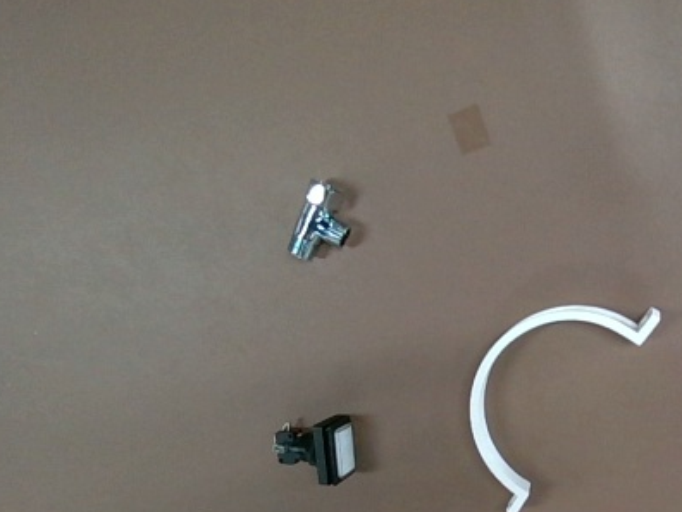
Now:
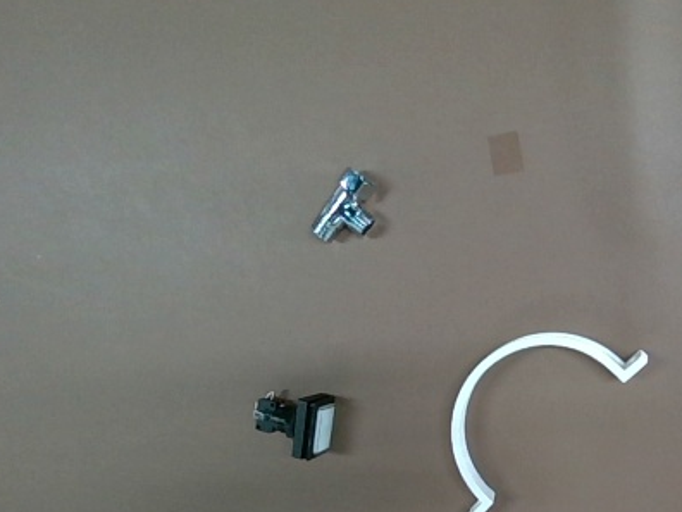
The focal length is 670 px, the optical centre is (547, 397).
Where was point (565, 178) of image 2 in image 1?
[537, 142]
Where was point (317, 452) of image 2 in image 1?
[343, 475]
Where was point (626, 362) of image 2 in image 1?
[638, 324]
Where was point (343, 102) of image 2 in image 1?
[293, 112]
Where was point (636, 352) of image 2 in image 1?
[647, 311]
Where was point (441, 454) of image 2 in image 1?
[467, 453]
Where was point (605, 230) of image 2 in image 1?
[589, 188]
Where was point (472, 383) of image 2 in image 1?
[484, 376]
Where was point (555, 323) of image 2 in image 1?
[556, 297]
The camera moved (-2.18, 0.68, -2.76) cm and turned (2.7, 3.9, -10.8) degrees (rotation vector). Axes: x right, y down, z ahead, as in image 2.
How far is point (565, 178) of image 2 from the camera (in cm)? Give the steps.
In image 1: (537, 142)
Lens distortion: small
With the camera's turn undone = (537, 142) rotated by (-2.7, -3.9, 10.8) degrees = (536, 175)
Shift in x = 536 − 565 = -29 px
Pixels from centre = 536 − 547 = -11 px
Depth = (focal length × move right − pixels from centre × move ahead) / shift = (670 × (-2.18) − (-11) × (-2.76)) / (-29) = (-1460.6 − 30.36) / (-29) = -1490.96 / (-29) = 51.4 cm
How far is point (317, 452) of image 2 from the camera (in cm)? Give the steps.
In image 1: (343, 475)
Lens distortion: small
With the camera's turn undone = (343, 475) rotated by (-2.7, -3.9, 10.8) degrees = (277, 464)
Shift in x = 277 − 317 = -40 px
Pixels from centre = 277 − 547 = -270 px
Depth = (focal length × move right − pixels from centre × move ahead) / shift = (670 × (-2.18) − (-270) × (-2.76)) / (-40) = (-1460.6 − 745.2) / (-40) = -2205.8 / (-40) = 55.1 cm
